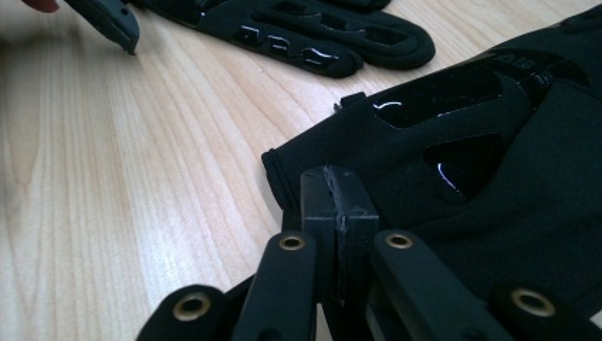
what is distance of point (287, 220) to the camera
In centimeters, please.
9.1 cm, roughly.
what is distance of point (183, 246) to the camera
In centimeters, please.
It's 11.3 cm away.
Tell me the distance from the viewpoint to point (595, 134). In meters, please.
I'd say 0.100 m.
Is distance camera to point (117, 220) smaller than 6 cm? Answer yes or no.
No.
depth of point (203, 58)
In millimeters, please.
About 158 mm.
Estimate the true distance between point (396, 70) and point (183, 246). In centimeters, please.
Straight line: 12.2 cm.
